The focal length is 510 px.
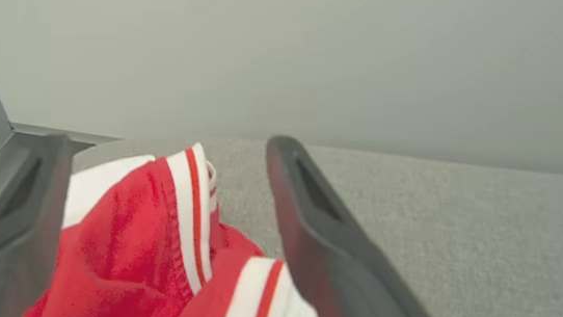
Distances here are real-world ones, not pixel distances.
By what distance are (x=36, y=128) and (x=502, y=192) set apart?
688 millimetres

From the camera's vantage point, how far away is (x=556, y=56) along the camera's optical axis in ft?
1.81

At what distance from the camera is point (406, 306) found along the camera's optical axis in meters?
0.07

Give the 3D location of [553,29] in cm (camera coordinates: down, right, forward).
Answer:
(-12.5, 25.6, 53.1)

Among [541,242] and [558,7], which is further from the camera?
[558,7]

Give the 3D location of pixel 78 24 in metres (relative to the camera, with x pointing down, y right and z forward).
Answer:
(-0.174, -0.263, 0.621)

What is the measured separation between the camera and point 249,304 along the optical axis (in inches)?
6.84

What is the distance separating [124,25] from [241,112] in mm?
190

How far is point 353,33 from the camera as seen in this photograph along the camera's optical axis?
569 millimetres

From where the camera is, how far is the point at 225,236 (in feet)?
0.76

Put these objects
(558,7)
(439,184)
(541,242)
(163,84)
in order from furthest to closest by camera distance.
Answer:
(163,84) → (558,7) → (439,184) → (541,242)

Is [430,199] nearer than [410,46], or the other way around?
[430,199]

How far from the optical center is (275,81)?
630 millimetres

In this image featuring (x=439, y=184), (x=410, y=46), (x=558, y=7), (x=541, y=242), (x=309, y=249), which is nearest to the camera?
(x=309, y=249)

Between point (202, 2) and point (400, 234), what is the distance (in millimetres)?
385

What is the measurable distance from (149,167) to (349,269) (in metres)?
0.16

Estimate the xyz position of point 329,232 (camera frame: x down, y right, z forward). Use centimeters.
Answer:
(1.1, 0.7, 8.2)

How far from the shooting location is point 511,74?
0.57m

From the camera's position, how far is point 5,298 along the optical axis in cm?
6.7

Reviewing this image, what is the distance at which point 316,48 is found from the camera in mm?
588

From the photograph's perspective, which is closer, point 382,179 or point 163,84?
point 382,179

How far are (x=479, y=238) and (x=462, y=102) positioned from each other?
1.124 ft

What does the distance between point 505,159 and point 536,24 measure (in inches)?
6.81
